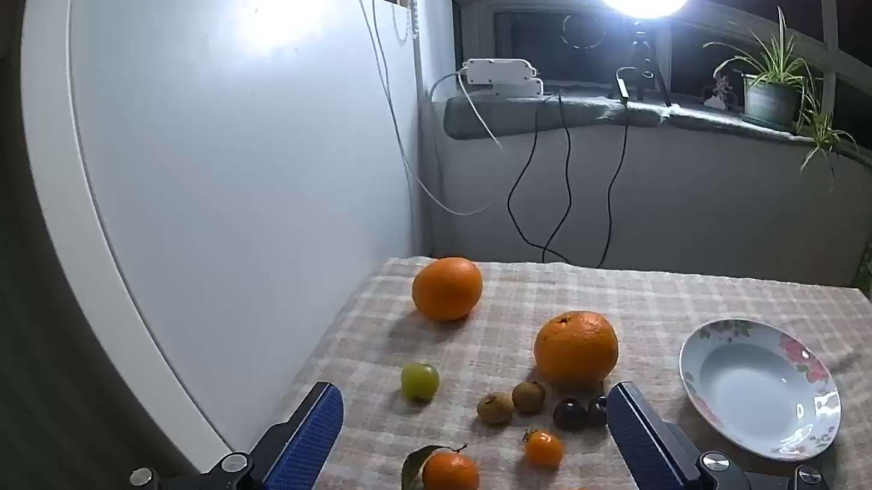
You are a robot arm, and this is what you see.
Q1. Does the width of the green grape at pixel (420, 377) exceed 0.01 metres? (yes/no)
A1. Yes.

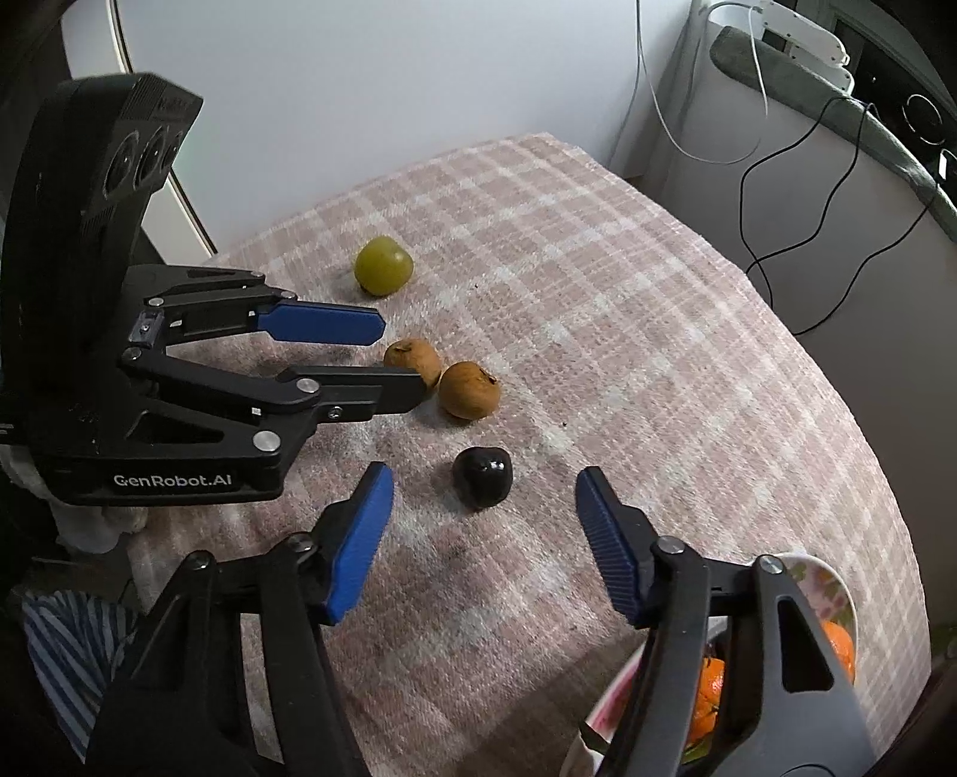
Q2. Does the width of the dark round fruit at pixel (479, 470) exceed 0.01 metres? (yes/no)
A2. Yes.

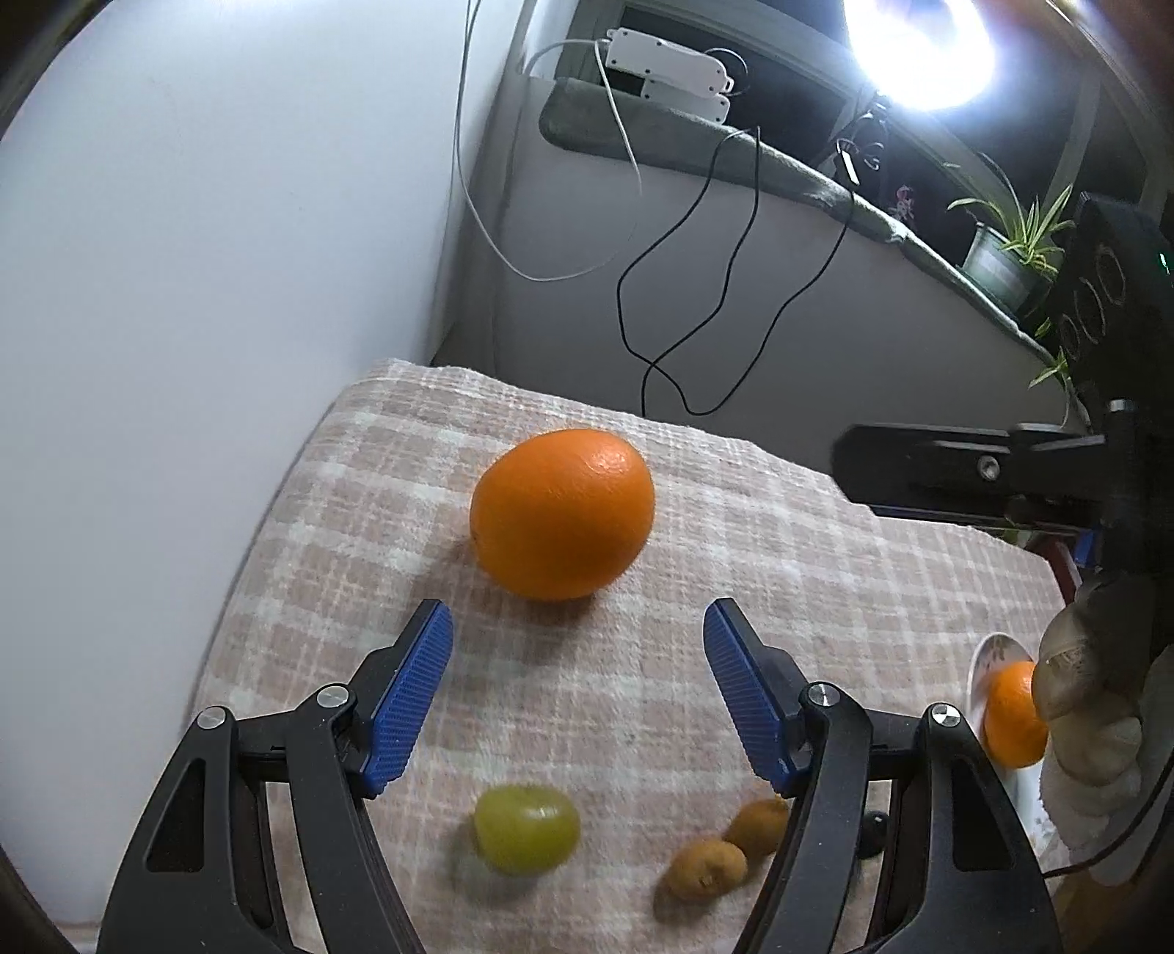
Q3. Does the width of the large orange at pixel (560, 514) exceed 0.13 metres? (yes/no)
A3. No.

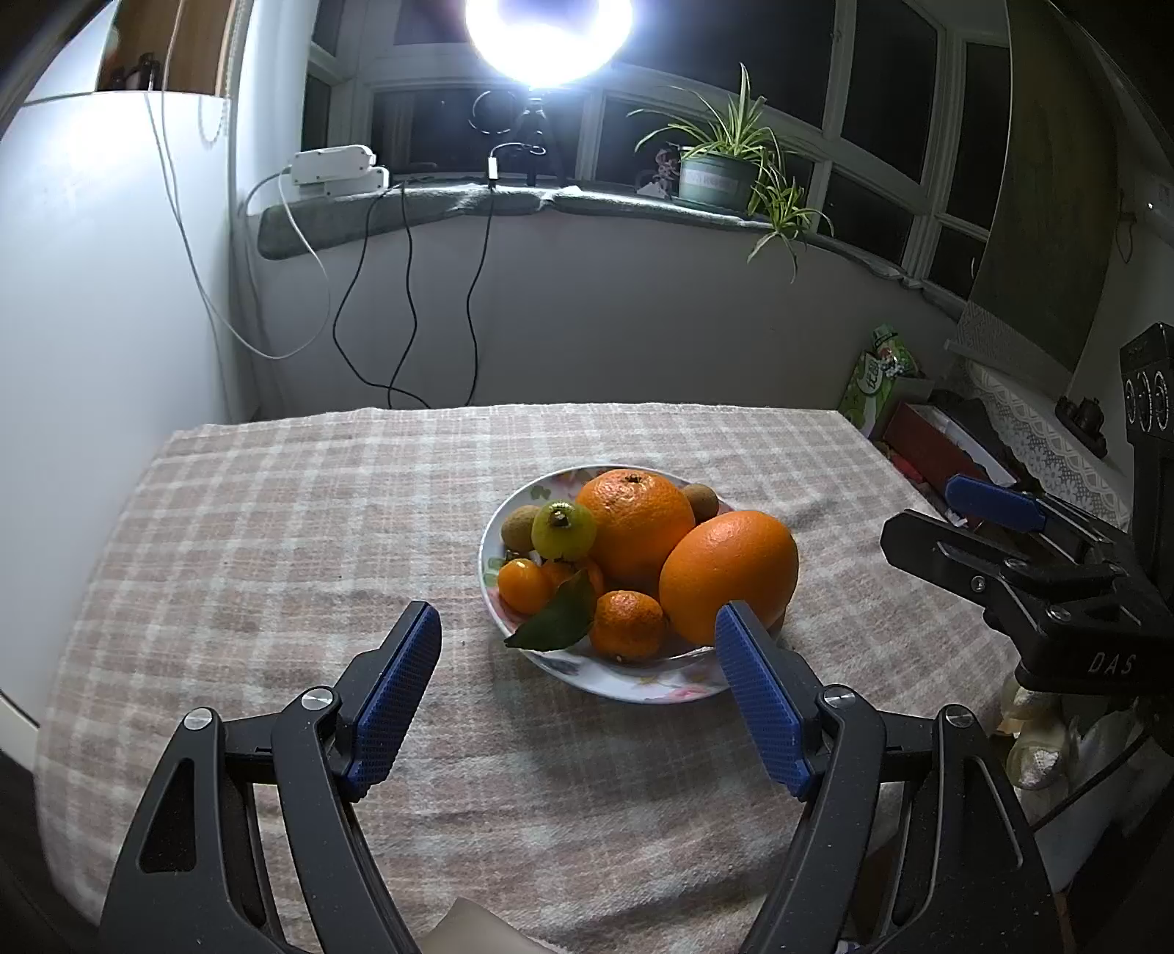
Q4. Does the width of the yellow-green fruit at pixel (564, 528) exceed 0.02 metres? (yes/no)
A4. Yes.

